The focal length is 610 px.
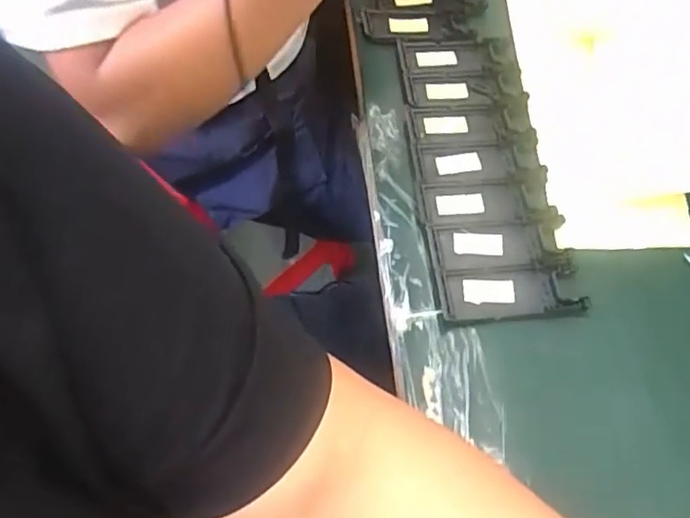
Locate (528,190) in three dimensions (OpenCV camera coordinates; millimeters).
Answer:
(143, -53, 465)

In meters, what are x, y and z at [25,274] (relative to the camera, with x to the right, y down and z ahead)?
(-0.104, 0.005, 0.206)

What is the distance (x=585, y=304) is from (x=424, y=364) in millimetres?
120

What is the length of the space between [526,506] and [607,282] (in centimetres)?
19.3

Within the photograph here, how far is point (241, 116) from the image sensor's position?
676 millimetres

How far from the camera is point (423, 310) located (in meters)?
0.422

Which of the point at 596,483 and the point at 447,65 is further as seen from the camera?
the point at 447,65

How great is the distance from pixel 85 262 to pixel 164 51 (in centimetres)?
25.4

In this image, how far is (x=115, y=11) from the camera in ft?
1.371

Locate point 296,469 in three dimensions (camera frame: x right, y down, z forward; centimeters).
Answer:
(-2.2, 10.0, 29.5)

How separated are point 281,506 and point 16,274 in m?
0.163

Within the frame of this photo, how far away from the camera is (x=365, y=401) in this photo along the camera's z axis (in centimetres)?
32.3

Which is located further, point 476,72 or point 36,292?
point 476,72

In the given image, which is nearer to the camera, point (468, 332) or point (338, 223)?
point (468, 332)

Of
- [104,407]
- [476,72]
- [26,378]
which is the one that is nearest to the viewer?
[26,378]

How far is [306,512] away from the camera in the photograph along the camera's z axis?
11.56 inches

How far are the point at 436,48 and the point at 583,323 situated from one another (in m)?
0.277

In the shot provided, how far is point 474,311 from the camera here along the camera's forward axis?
16.70 inches

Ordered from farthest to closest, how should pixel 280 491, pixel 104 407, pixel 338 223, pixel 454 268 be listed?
1. pixel 338 223
2. pixel 454 268
3. pixel 280 491
4. pixel 104 407

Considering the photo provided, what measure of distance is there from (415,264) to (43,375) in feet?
0.904

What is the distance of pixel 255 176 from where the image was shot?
694 millimetres

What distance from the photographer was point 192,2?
399 mm

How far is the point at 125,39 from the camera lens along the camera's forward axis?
1.423 feet
